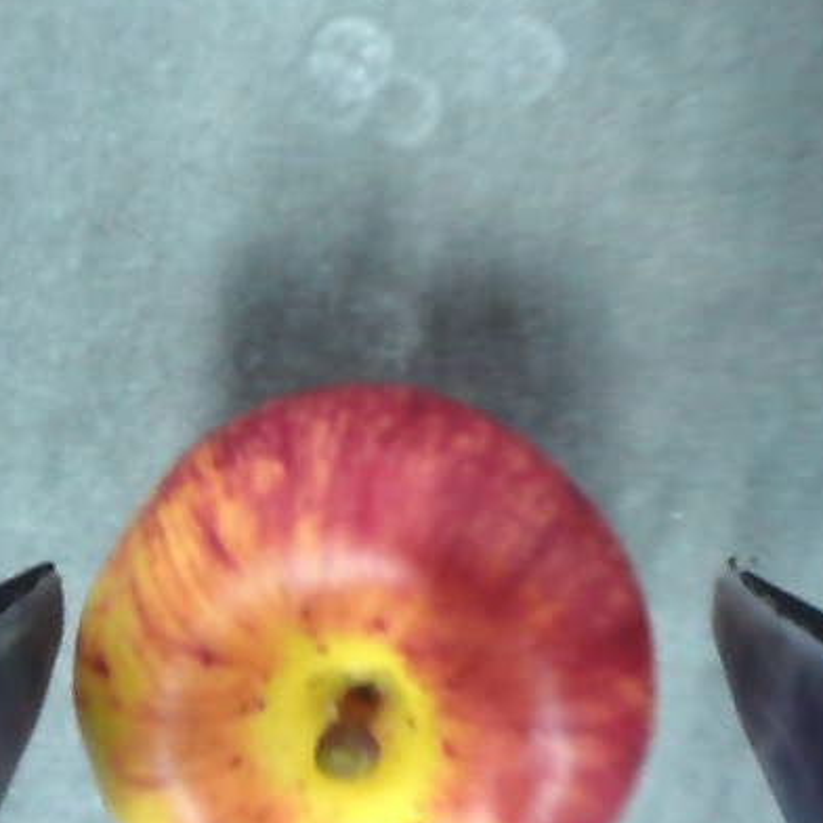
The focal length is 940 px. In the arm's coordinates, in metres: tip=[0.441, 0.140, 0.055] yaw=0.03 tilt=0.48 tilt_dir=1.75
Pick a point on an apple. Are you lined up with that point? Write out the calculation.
Apple: at (364, 624)
Going straight down, the gripper lands at: (399, 589)
Error right in the image: about -0.003 m
Error up in the image: about -0.002 m
Image right, in the arm's axes = (cos(yaw), sin(yaw)) = (cos(0.03), sin(0.03)) = (1.000, 0.030)
Image up, in the arm's axes = (-sin(yaw), cos(yaw)) = (-0.030, 1.000)
Move = error right * image right + error up * image up = -0.003 * (1.000, 0.030) + (-0.002) * (-0.030, 1.000) = (-0.003, -0.002) m
Target = tip + move = (0.441, 0.140) + (-0.003, -0.002) = (0.438, 0.138) m
Distance to move = sqrt((-0.003)^2 + (-0.002)^2) = 0.004 m
Lined up (within 0.02 m)? 0.004 < 0.02, so yes
